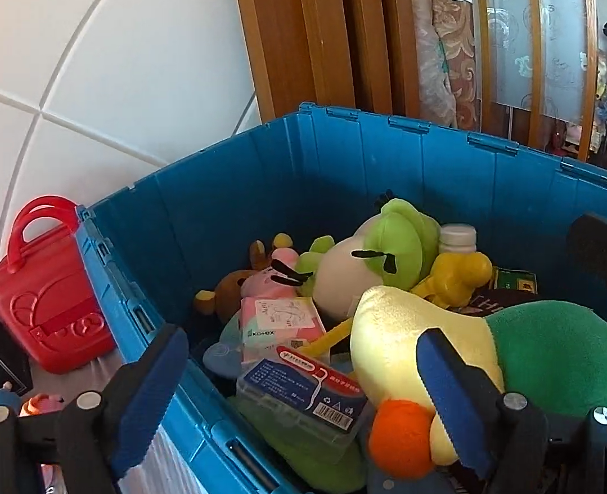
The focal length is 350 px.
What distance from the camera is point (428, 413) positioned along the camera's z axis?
0.446 feet

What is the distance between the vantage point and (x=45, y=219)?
48.8cm

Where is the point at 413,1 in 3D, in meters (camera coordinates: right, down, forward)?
(0.320, -0.697, 0.774)

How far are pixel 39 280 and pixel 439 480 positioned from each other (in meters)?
0.553

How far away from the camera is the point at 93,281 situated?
27.3 cm

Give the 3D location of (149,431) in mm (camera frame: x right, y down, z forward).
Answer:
(-42, 51, 78)

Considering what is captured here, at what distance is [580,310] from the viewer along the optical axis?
14.9 centimetres

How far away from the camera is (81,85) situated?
0.480 meters

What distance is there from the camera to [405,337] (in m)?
0.157

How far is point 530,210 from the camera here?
12.80 inches

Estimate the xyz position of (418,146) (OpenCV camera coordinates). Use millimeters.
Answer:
(146, -125, 406)

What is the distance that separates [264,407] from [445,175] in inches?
13.20

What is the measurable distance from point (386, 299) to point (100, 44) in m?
0.638

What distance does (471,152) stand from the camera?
0.356 meters

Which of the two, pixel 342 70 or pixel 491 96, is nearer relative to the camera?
pixel 342 70

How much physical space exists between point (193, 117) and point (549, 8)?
1.202 meters

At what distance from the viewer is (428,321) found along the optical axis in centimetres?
16.2

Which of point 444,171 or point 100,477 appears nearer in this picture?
point 100,477

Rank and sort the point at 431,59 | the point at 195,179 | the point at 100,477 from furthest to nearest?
the point at 431,59 > the point at 195,179 > the point at 100,477

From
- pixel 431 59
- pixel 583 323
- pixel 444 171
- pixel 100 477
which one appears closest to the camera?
pixel 100 477

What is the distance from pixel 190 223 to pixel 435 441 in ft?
1.418

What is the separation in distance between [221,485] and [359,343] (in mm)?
100

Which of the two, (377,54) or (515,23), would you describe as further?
(515,23)
